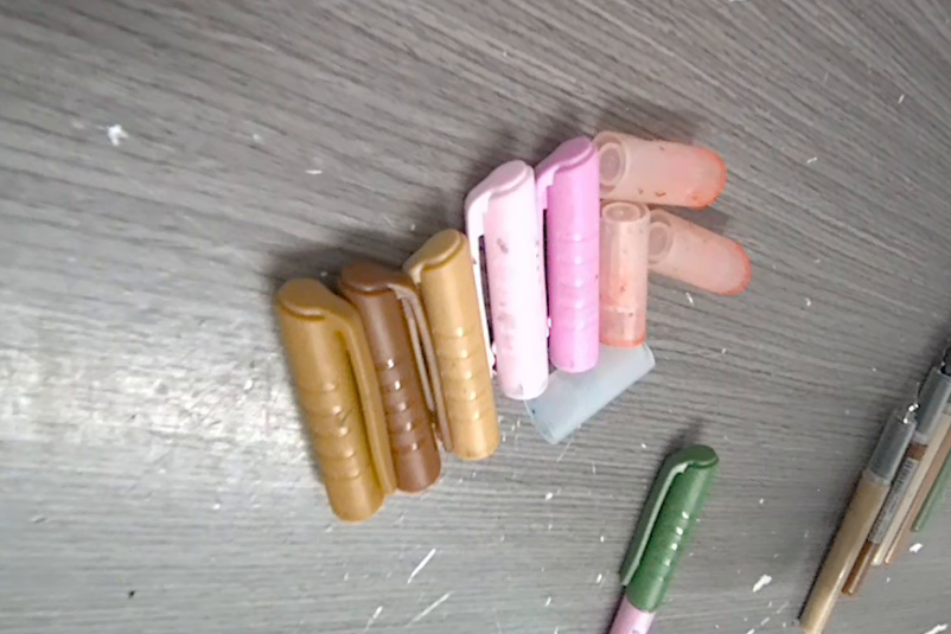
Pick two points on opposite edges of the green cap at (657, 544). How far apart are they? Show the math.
Real size ≈ 5.9 cm
Edge pixels: (632, 604), (699, 446)
Size in pixels = sqrt((699 - 632)^2 + (604 - 446)^2) = 172 px
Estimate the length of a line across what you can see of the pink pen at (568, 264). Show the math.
Real size ≈ 5.7 cm
Edge pixels: (567, 141), (569, 371)
Size in pixels = sqrt((569 - 567)^2 + (371 - 141)^2) = 230 px
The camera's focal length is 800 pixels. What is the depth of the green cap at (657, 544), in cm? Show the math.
Depth = focal length * real size / size in pixels = 800 * 5.9 / 172 = 27.4 cm
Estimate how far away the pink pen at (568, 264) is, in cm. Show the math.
Depth = focal length * real size / size in pixels = 800 * 5.7 / 230 = 19.8 cm
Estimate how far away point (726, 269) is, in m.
0.23
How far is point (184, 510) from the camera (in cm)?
17.7
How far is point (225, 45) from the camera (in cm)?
14.5
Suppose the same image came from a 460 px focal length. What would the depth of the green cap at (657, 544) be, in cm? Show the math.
Depth = focal length * real size / size in pixels = 460 * 5.9 / 172 = 15.8 cm
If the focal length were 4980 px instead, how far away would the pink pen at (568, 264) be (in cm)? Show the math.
Depth = focal length * real size / size in pixels = 4980 * 5.7 / 230 = 123.4 cm
